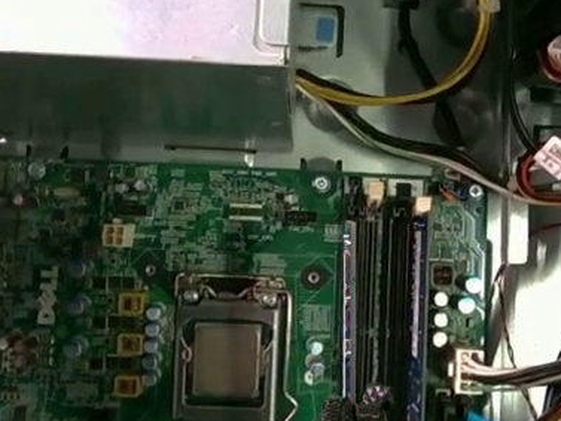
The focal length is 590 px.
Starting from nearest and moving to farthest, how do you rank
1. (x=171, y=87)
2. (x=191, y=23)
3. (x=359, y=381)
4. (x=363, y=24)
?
(x=191, y=23)
(x=171, y=87)
(x=359, y=381)
(x=363, y=24)

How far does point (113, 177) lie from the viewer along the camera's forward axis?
27.9 centimetres

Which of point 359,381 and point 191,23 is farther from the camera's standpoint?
point 359,381

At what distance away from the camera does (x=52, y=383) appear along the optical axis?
0.904 ft

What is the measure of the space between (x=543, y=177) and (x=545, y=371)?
0.258 ft

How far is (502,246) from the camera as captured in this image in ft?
0.915

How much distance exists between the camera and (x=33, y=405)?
0.275 meters

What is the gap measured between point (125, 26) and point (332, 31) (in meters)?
0.170

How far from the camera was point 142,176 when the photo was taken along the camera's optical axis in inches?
10.95

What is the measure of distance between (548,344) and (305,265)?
12.6cm

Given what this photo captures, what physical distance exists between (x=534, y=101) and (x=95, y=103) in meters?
0.204

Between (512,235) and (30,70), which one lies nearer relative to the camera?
(30,70)

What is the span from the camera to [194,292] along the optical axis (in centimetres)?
27.3

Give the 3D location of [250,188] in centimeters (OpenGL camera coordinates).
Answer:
(-1.4, 1.1, -27.7)

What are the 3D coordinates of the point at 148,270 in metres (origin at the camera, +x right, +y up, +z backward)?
(-0.060, -0.027, -0.276)

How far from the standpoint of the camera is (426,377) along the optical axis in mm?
263

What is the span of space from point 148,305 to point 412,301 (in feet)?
0.391

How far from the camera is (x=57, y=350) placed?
0.906 feet

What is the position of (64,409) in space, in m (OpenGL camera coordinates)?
(-0.097, -0.090, -0.275)

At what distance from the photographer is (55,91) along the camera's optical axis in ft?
0.582

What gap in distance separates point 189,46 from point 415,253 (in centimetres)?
15.4

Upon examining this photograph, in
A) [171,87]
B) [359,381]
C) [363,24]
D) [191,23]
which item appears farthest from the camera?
[363,24]

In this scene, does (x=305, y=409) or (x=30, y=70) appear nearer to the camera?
(x=30, y=70)
